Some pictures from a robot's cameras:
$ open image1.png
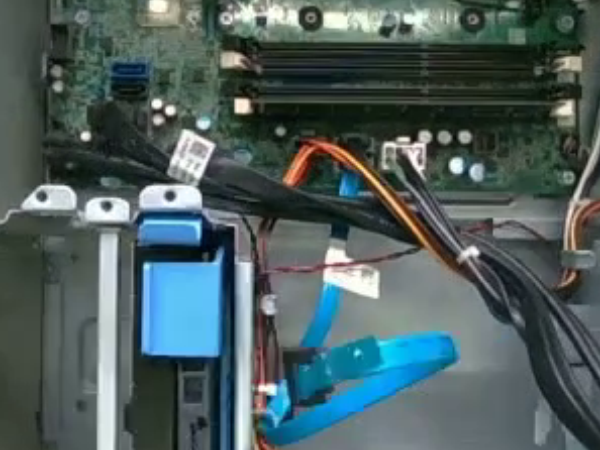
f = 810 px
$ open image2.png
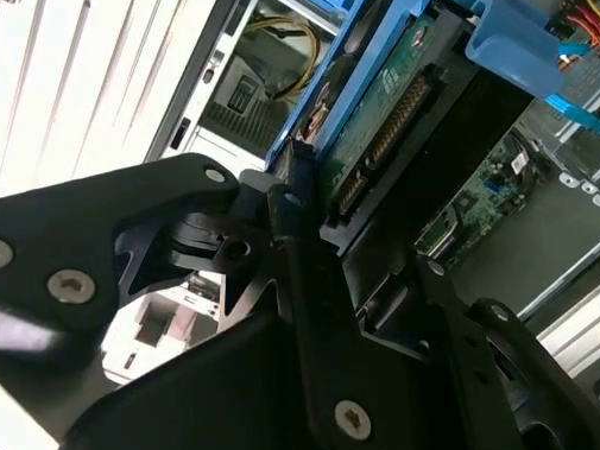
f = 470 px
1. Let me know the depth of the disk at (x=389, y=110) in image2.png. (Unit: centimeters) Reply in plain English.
It's 12.1 cm away.
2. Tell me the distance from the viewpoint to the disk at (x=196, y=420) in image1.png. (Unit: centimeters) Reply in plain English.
Maybe 22.6 cm.
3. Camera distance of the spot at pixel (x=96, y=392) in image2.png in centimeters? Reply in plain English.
The spot at pixel (x=96, y=392) in image2.png sits about 6.6 cm away.
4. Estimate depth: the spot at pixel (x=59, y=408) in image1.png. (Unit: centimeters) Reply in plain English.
The depth is 34.2 cm.
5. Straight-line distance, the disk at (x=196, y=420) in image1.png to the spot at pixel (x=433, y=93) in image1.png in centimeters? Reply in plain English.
Best guess: 18.9 cm.
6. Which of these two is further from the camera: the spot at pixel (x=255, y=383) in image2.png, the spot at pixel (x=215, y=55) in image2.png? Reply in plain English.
The spot at pixel (x=215, y=55) in image2.png sits farther back.
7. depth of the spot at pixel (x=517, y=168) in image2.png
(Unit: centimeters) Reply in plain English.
The spot at pixel (x=517, y=168) in image2.png sits about 41.4 cm away.
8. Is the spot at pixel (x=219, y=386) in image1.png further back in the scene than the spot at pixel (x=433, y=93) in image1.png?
no
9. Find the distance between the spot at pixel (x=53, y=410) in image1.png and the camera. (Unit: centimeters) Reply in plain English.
The depth is 34.1 cm.
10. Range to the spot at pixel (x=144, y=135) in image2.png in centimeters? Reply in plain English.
The spot at pixel (x=144, y=135) in image2.png sits about 32.9 cm away.
